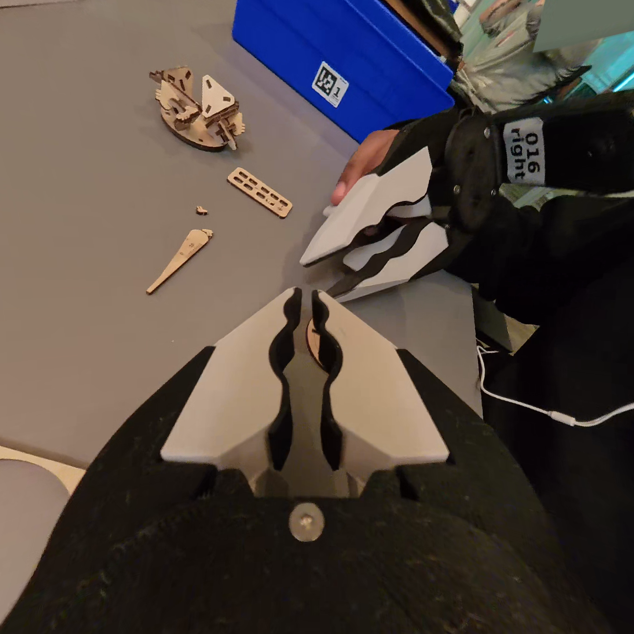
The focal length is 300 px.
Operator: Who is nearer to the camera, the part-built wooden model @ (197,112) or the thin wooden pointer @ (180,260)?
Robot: The thin wooden pointer, it seems.
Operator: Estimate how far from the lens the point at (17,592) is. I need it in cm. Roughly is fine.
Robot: Maybe 9 centimeters.
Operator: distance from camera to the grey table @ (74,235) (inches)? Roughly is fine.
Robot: About 6 inches.
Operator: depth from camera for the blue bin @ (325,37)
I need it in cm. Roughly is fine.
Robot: Roughly 34 centimeters.
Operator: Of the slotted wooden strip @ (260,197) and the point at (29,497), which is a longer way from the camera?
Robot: It's the slotted wooden strip @ (260,197).
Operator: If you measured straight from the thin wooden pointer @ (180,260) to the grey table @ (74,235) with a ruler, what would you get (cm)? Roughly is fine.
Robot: 5 centimeters
